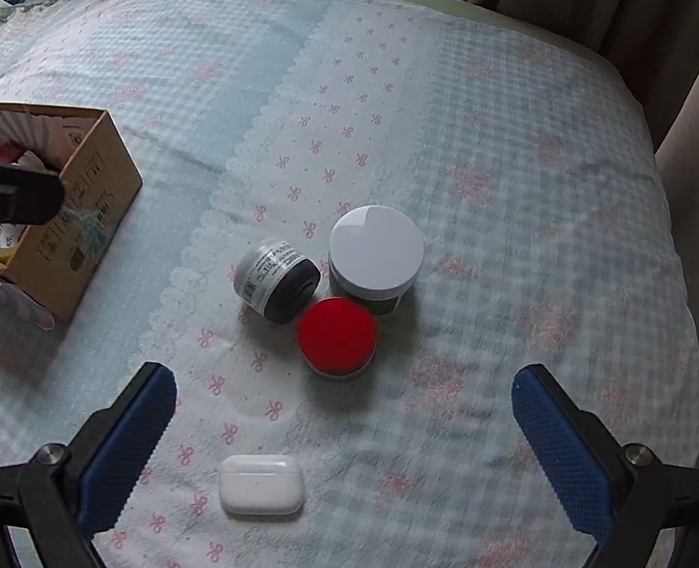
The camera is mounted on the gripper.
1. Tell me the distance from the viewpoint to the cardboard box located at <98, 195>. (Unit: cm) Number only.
30.0
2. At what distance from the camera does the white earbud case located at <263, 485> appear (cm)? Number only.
24.4
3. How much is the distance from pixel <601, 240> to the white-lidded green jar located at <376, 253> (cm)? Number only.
24.8
